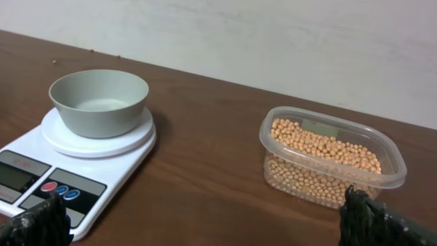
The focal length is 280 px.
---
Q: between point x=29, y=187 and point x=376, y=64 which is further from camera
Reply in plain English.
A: Point x=376, y=64, by depth.
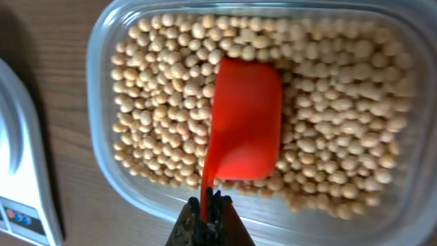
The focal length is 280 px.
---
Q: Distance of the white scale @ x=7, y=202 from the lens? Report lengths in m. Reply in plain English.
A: It's about 0.29 m away.
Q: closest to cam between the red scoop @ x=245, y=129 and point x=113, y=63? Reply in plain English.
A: The red scoop @ x=245, y=129, I think.
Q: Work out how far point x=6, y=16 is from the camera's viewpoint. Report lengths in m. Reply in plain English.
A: It's about 0.25 m away.
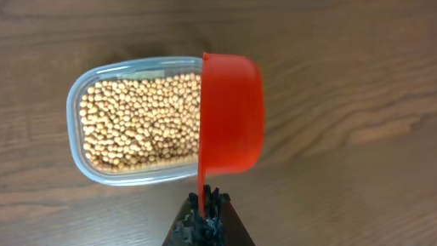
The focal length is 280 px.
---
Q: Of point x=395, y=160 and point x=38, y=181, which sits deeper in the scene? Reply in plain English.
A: The more distant is point x=395, y=160.
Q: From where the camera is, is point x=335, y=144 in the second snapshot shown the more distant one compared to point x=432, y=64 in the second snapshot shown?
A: Yes.
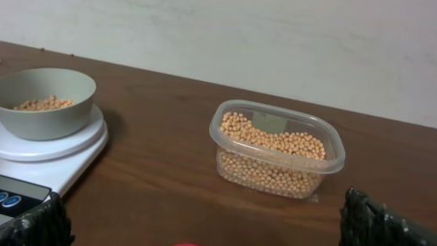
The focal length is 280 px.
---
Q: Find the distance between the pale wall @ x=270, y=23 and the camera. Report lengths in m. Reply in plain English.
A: I'd say 0.56 m.
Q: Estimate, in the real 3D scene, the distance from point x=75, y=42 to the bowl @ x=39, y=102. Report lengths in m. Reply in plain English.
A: 0.33 m or so.
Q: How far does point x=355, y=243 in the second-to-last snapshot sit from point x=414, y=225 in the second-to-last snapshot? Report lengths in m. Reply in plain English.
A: Best guess: 0.09 m.
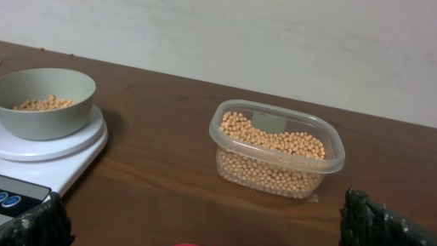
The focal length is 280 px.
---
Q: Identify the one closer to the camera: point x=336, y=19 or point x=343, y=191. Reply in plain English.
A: Pretty sure it's point x=343, y=191.
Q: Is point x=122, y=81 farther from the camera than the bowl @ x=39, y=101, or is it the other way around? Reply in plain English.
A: Point x=122, y=81, it's more distant.
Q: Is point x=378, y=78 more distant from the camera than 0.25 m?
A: Yes.
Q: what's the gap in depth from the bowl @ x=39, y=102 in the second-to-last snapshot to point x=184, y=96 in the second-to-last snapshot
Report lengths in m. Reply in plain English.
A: Looks like 0.19 m.
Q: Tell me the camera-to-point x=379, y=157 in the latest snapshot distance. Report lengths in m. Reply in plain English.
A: I'd say 0.45 m.
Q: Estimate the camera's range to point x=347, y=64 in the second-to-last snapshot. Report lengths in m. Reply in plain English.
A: I'd estimate 0.58 m.
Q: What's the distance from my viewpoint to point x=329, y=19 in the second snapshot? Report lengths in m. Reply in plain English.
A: 0.12 m or so.
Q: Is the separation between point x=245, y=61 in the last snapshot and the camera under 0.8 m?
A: Yes.
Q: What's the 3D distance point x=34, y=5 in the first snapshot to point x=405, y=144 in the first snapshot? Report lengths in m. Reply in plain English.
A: Roughly 0.87 m.
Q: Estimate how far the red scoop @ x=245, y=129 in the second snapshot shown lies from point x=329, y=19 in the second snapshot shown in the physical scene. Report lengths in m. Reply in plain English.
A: 0.06 m or so.
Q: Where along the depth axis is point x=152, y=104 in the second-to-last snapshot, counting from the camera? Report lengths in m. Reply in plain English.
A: Its depth is about 0.49 m.
